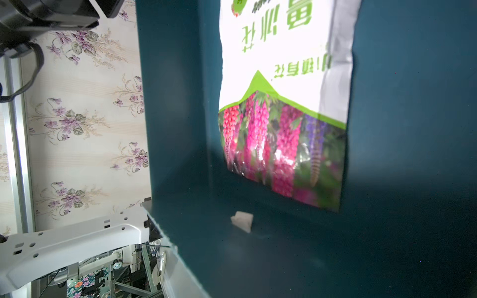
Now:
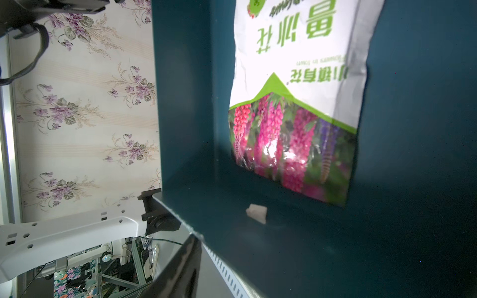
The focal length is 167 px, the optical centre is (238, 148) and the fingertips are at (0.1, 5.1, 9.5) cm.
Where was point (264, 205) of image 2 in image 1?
[251, 212]
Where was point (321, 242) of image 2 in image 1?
[310, 250]
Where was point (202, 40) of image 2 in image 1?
[190, 43]
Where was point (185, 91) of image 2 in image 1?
[174, 94]
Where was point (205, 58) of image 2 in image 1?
[194, 61]
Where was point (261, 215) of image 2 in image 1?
[246, 223]
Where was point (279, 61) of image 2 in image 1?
[264, 58]
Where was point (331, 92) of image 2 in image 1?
[315, 84]
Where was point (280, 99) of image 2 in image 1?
[265, 97]
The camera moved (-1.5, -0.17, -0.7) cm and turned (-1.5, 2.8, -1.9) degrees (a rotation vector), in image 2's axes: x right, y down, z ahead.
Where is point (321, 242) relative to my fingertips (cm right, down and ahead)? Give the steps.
Same point in image 1: (310, 250)
Lens distortion: small
Without the rotation = (310, 250) rotated by (1.5, -2.8, 1.9) degrees = (296, 244)
Shift in x = 296 − 321 = -25 px
Pixels from centre = 296 − 238 = 58 px
Depth = (focal length × move right − pixels from centre × move ahead) / shift = (167 × (-1.5) − 58 × (-0.7)) / (-25) = (-250.5 − (-40.6)) / (-25) = -209.9 / (-25) = 8.4 cm
Right of the camera ≈ 4.1 cm
Down from the camera ≈ 4.4 cm
Offset = (right, down, depth) − fingertips = (4.1, 4.4, 8.4) − (0.1, 5.1, 9.5) = (4.0, -0.7, -1.1) cm
Between the fingers? maybe
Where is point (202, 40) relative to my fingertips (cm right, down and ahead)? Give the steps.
Same point in image 1: (190, 43)
Lens distortion: small
Without the rotation = (190, 43) rotated by (1.5, -2.8, 1.9) degrees = (184, 33)
Shift in x = 184 − 202 = -18 px
Pixels from centre = 184 − 238 = -54 px
Depth = (focal length × move right − pixels from centre × move ahead) / shift = (167 × (-1.5) − (-54) × (-0.7)) / (-18) = (-250.5 − 37.8) / (-18) = -288.3 / (-18) = 16.0 cm
Right of the camera ≈ -3.5 cm
Down from the camera ≈ -9.6 cm
Offset = (right, down, depth) − fingertips = (-3.5, -9.6, 16.0) − (0.1, 5.1, 9.5) = (-3.6, -14.7, 6.5) cm
Between the fingers? no
